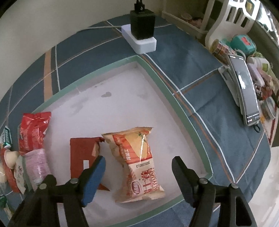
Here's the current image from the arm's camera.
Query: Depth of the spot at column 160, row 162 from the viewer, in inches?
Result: 6.1 in
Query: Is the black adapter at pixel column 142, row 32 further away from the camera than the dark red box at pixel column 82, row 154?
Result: Yep
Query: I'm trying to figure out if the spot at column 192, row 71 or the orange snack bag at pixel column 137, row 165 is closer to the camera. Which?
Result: The orange snack bag at pixel column 137, row 165
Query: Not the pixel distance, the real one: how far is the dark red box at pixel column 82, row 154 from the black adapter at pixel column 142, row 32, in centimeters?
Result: 24.4 cm
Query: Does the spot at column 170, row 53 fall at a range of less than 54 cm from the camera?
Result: Yep
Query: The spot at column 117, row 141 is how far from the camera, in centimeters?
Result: 12.5 cm
